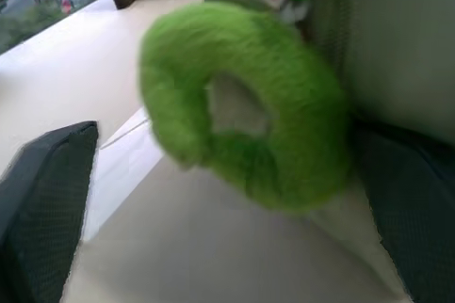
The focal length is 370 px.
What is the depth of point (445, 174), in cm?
6.5
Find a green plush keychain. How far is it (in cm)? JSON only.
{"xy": [290, 167], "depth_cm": 9.7}
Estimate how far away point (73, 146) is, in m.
0.084
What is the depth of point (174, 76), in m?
0.110
